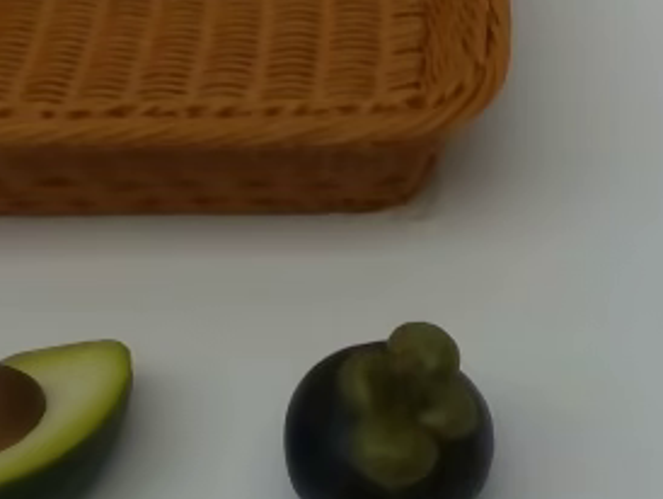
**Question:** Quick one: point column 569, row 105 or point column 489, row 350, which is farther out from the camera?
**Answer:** point column 569, row 105

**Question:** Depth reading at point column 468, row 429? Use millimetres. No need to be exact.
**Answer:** 421

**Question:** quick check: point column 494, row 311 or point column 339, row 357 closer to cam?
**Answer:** point column 339, row 357

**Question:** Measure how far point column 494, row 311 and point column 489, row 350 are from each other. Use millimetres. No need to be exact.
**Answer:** 19

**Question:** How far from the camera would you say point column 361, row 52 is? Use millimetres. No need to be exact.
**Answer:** 638

